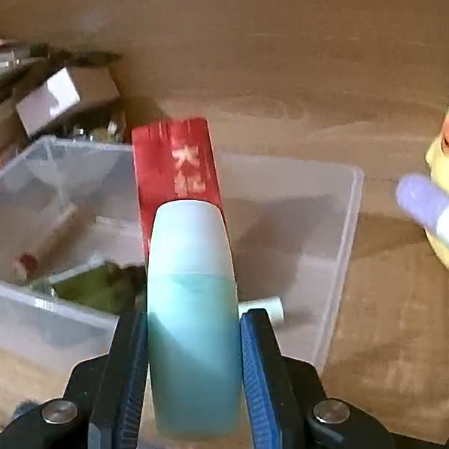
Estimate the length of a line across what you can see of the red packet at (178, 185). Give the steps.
Actual size ≈ 5.6 cm
Edges: (136, 191), (218, 181)
Apparent size = √((218 − 136)² + (191 − 181)²) = 83 px
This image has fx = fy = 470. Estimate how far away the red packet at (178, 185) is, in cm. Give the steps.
Distance from the camera = focal length × actual size / apparent size = 470 × 5.6 / 83 = 31.7 cm
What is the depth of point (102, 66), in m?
0.442
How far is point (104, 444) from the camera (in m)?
0.073
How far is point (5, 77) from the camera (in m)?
0.399
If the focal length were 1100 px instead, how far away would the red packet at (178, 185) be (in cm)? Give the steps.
Distance from the camera = focal length × actual size / apparent size = 1100 × 5.6 / 83 = 74.2 cm
